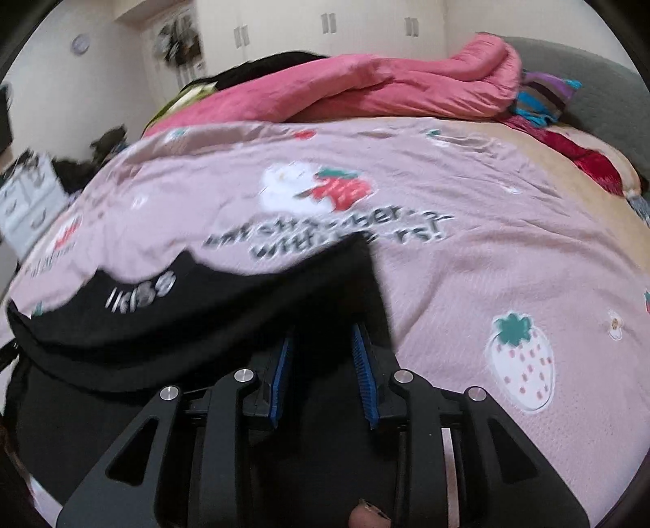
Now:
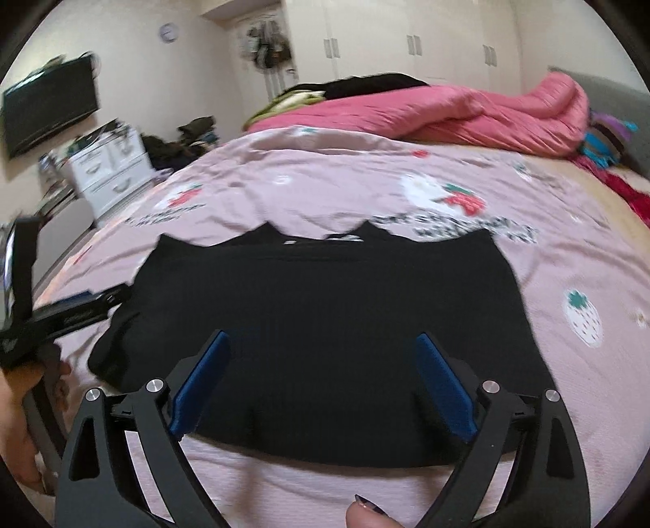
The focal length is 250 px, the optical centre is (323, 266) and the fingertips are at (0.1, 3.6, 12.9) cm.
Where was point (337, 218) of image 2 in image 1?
[170, 247]
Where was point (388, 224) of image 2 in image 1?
[218, 249]
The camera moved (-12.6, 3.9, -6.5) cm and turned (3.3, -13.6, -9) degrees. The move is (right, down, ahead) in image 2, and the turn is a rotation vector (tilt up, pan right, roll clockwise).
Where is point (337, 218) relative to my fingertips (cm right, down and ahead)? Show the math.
In image 1: (170, 247)
Lens distortion: too large to triangulate
Estimated depth ≈ 34.4 cm
Right of the camera ≈ 2.1 cm
Down from the camera ≈ -6.8 cm
From the fingertips = (right, down, depth) - fingertips = (2.1, -6.8, 34.4) - (0.1, 3.6, 12.9) = (2.0, -10.4, 21.5) cm
Is that point where the fingertips would close? no
